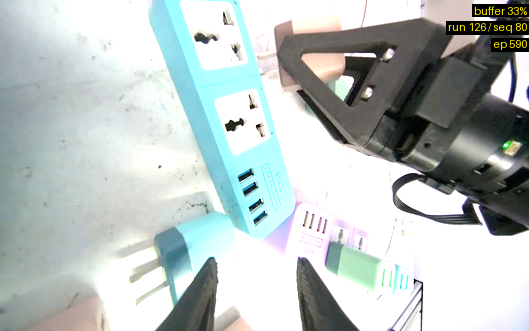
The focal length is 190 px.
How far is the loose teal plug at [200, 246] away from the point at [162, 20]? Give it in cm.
12.2 cm
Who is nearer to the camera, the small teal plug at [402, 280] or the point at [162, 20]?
the point at [162, 20]
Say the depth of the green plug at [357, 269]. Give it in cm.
15.8 cm
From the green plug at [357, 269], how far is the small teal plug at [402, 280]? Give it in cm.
6.5 cm
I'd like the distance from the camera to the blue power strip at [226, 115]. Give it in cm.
11.6 cm
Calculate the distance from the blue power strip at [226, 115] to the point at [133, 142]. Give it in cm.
5.8 cm
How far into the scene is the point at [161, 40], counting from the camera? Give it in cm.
11.3 cm
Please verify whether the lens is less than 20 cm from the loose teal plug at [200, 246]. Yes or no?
yes
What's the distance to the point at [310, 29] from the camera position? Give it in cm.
12.4 cm
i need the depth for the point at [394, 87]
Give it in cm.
9.9 cm
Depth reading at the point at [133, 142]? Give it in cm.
11.3 cm
